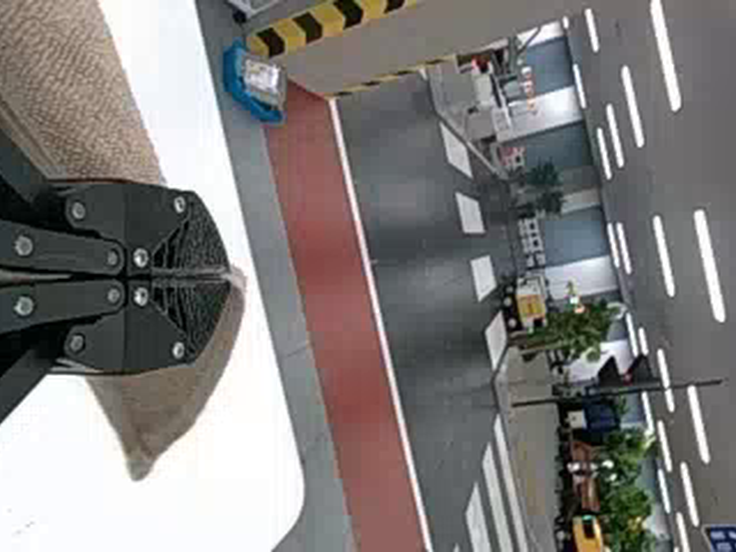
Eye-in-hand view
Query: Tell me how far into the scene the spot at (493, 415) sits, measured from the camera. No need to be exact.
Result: 6.0 m
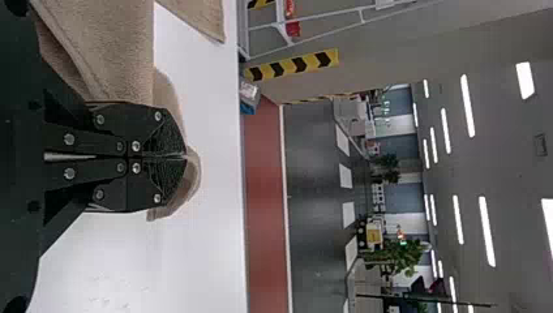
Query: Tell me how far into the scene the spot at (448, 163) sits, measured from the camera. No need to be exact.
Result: 8.0 m
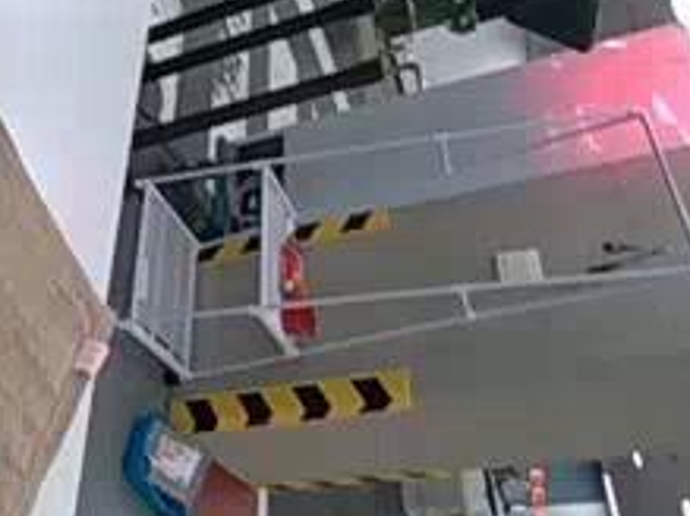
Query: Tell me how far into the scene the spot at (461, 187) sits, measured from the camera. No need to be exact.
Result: 2.4 m
